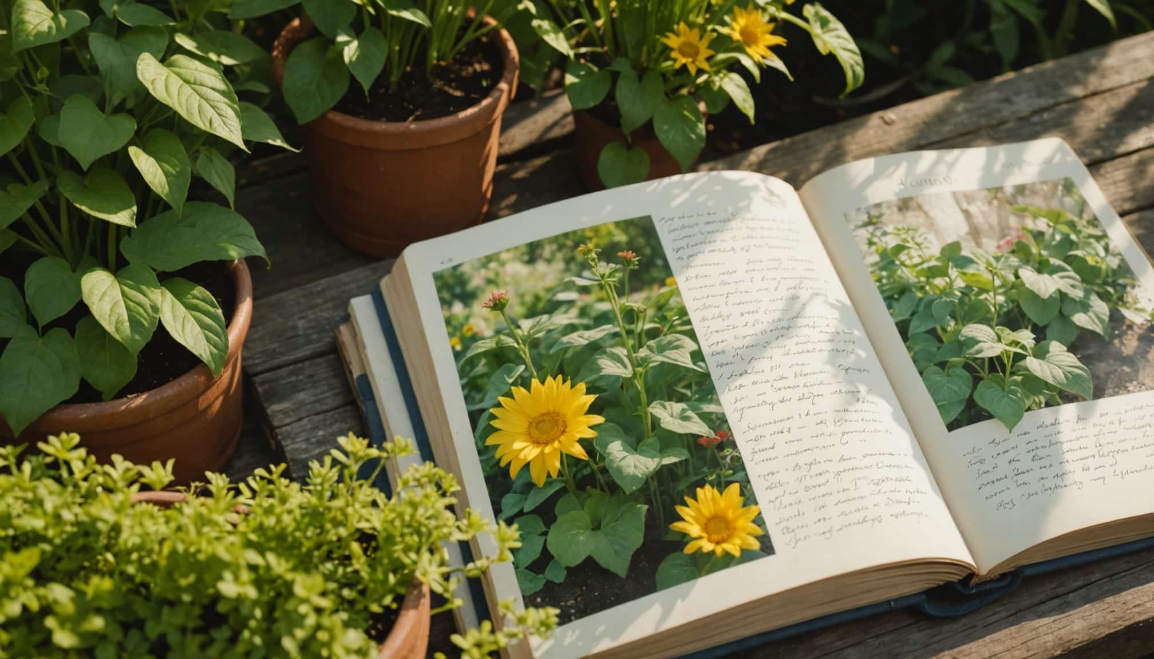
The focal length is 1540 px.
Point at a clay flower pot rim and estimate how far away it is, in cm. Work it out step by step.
Location: (406, 124)
Endpoints: (272, 74), (510, 97)
Span in the image = √((510 - 272)² + (97 - 74)²) = 239 px
Physical span ≈ 14.5 cm
Distance = focal length × physical span / span in the image = 1540 × 14.5 / 239 = 93.4 cm
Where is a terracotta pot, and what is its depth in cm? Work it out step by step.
Location: (402, 164)
Endpoints: (309, 169), (496, 157)
Span in the image = √((496 - 309)² + (169 - 157)²) = 187 px
Physical span ≈ 11.8 cm
Distance = focal length × physical span / span in the image = 1540 × 11.8 / 187 = 97.2 cm
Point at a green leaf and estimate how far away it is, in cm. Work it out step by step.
Location: (192, 238)
Endpoints: (120, 245), (253, 232)
Span in the image = √((253 - 120)² + (245 - 232)²) = 134 px
Physical span ≈ 7.1 cm
Distance = focal length × physical span / span in the image = 1540 × 7.1 / 134 = 81.6 cm
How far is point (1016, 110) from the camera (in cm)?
109.3
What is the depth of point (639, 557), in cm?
81.3
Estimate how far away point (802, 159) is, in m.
1.064
